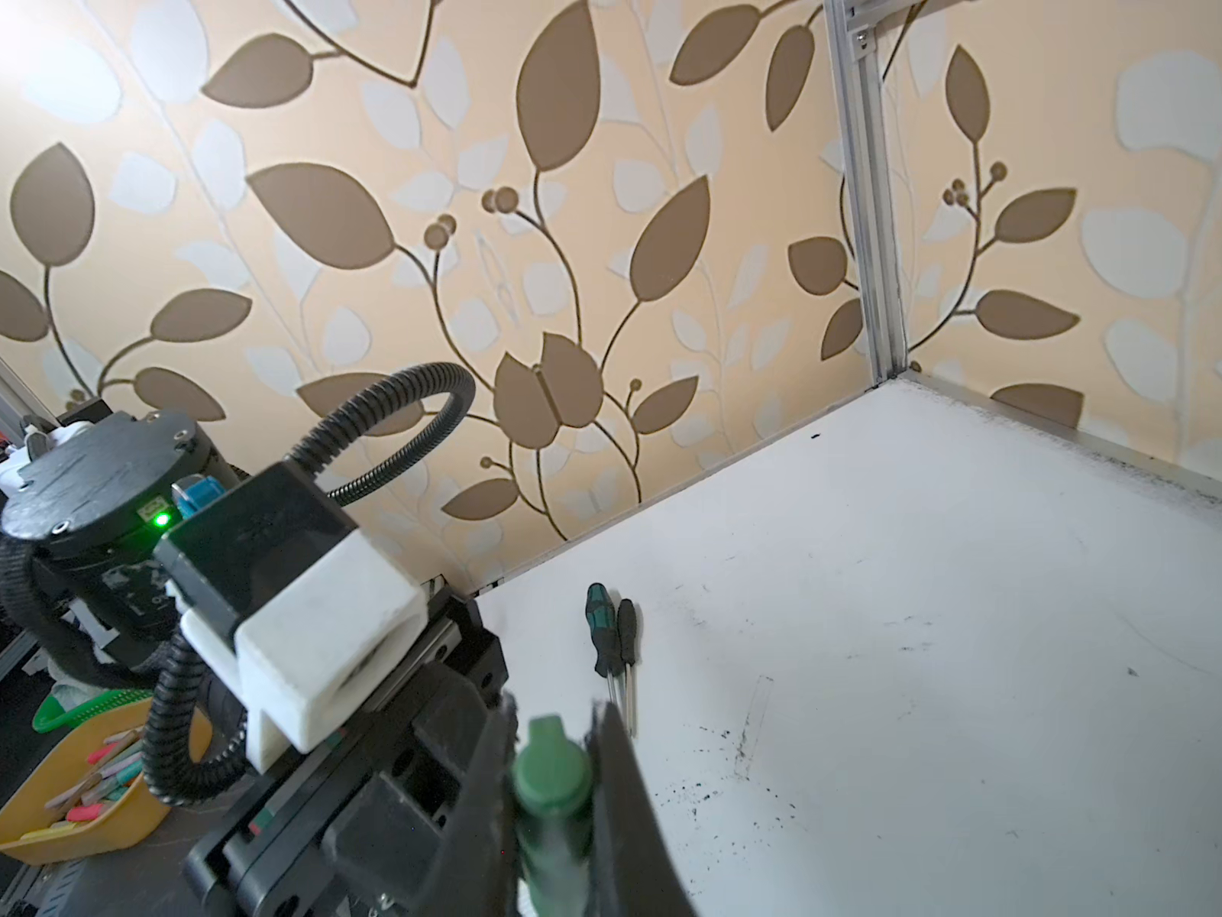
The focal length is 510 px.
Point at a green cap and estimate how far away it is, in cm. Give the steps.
Location: (553, 766)
Opposite edges: (513, 766), (589, 766)
Size in the image = 589 − 513 = 76 px
Physical size ≈ 1.1 cm
Depth = focal length × physical size / size in the image = 510 × 1.1 / 76 = 7.4 cm
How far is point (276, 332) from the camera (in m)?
0.611
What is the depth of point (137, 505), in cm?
15.6
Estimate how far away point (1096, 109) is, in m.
0.414
